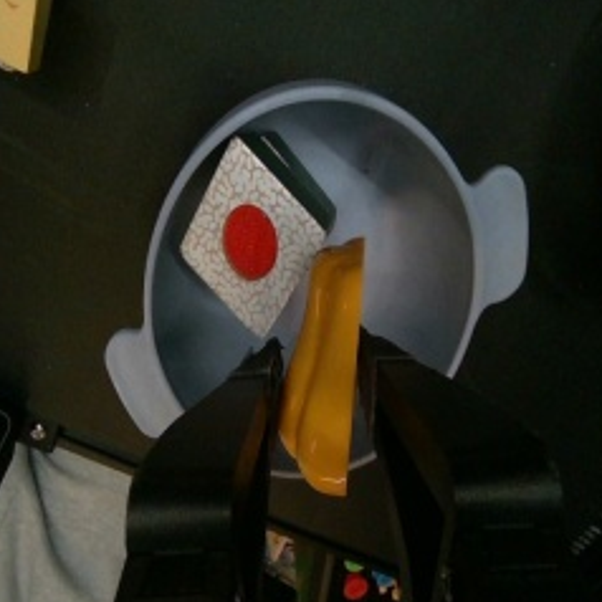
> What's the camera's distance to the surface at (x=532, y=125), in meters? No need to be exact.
0.19 meters
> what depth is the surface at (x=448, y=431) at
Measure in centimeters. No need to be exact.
8 centimeters
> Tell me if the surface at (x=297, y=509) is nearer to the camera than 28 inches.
yes
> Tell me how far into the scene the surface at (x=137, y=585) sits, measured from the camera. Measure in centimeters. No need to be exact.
7 centimeters
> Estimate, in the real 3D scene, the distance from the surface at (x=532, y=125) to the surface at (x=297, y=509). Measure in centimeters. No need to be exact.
24 centimeters
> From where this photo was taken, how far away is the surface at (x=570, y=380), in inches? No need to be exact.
10 inches
